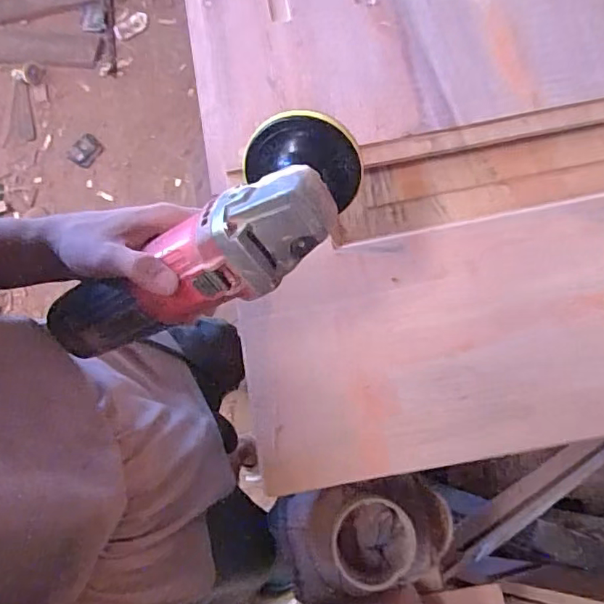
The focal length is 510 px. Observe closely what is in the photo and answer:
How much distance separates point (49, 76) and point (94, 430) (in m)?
1.80

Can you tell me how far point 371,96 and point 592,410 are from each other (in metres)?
0.35

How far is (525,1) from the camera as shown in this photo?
0.53 meters

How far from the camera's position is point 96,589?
1.263 feet

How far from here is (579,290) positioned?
0.46 m

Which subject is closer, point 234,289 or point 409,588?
point 234,289

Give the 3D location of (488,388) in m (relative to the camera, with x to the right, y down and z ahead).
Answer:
(0.161, 0.074, 0.443)

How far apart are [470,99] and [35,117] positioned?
5.612ft

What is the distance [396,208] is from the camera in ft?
1.68

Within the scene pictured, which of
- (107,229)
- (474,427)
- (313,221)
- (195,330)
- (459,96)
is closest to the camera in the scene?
(313,221)

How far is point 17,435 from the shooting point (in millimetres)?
305

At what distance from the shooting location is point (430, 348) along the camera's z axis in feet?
1.51

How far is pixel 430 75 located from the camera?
0.51m

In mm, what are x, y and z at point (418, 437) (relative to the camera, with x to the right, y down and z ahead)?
(99, 115, 437)

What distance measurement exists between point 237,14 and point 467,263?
0.36m

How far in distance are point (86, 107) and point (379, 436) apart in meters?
1.73

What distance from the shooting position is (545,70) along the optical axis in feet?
1.66

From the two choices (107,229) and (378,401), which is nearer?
(107,229)

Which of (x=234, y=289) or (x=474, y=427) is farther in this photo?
(x=474, y=427)

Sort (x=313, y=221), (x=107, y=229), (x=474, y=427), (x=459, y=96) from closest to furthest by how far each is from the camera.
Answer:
(x=313, y=221), (x=107, y=229), (x=474, y=427), (x=459, y=96)

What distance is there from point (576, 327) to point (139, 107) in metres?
1.65

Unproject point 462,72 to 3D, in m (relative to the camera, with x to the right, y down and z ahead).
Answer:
(0.161, -0.230, 0.515)

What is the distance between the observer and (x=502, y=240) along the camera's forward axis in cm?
48.4
